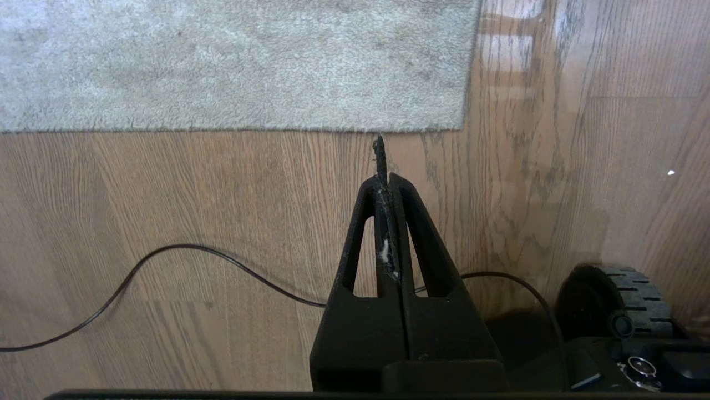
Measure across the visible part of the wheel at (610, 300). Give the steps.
Actual span ≈ 13.7 cm
Endpoints: (557, 302), (662, 300)
Apparent span = √((662 − 557)² + (302 − 300)²) = 105 px
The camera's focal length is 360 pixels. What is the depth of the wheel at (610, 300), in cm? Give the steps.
Depth = focal length × actual span ÷ apparent span = 360 × 13.7 ÷ 105 = 47.0 cm
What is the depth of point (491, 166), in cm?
47.3
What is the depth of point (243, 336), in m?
0.60
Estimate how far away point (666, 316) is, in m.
0.41
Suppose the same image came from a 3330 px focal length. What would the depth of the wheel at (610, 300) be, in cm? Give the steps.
Depth = focal length × actual span ÷ apparent span = 3330 × 13.7 ÷ 105 = 434.5 cm
